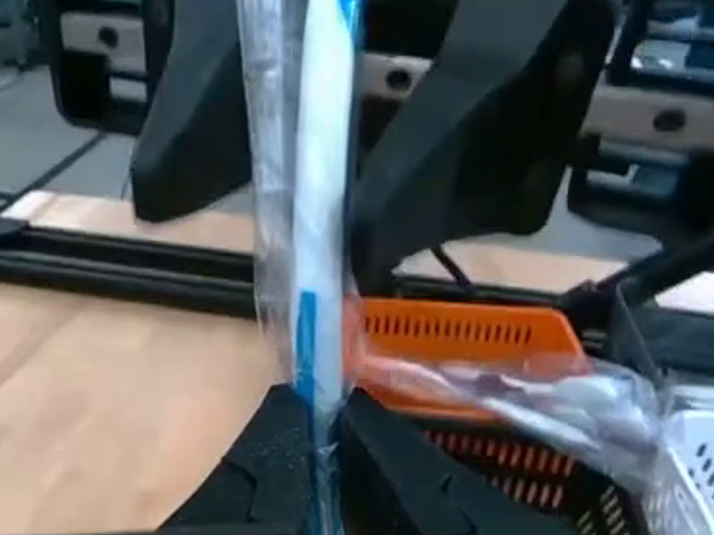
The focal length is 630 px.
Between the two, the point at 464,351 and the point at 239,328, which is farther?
the point at 239,328

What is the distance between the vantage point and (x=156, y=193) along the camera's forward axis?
0.096 meters

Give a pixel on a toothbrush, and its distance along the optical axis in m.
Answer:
[308, 179], 0.097 m

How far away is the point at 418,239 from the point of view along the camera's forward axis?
10.8 cm

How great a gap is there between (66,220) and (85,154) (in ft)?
8.380

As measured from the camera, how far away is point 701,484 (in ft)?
1.105

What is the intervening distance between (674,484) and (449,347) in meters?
0.174

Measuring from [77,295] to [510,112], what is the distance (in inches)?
17.88

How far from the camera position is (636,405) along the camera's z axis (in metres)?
0.312

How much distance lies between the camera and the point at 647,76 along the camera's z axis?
15.3 cm

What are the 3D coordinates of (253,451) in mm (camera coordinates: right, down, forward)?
(-13, 23, 77)

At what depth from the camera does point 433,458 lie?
0.079 metres

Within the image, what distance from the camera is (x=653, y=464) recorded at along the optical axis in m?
0.308

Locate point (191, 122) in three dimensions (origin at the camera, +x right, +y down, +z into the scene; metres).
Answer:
(-0.028, -0.025, 0.104)

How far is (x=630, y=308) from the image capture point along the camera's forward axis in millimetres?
445

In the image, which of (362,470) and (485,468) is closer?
(362,470)

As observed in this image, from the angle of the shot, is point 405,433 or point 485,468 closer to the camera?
point 405,433

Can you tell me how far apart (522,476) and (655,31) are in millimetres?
257
